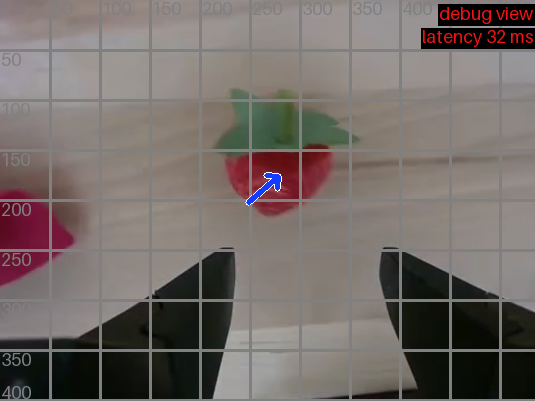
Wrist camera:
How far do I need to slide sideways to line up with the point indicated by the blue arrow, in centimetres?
Left by 1cm
